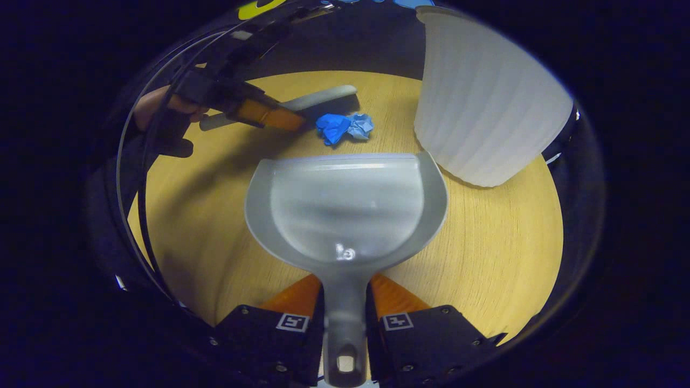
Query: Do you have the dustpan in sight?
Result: yes
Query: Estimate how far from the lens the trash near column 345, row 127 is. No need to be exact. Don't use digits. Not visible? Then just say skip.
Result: two hundred eight millimetres
